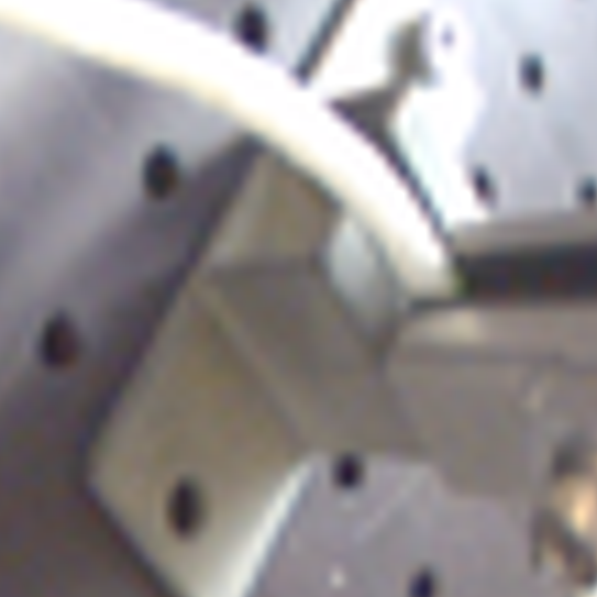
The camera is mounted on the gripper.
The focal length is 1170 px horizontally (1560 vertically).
Query: Okay, point (326, 525) versus point (425, 193): which one's closer to the camera?
a: point (425, 193) b: point (326, 525)
Result: a
Query: depth of point (547, 5)
a: 0.230 meters b: 2.042 meters c: 0.476 meters d: 0.986 meters
Result: a
Query: Is the camera closer to point (16, 71) than to point (580, 71)?
a: No b: Yes
Result: b
Query: For the log: distance between point (580, 105) and point (425, 193)?
a: 0.385 meters b: 0.182 meters c: 0.815 meters d: 0.086 meters
Result: d
Query: Going by depth from the camera, is point (580, 105) the nearer one relative to point (337, 381)?
a: Yes b: No
Result: b
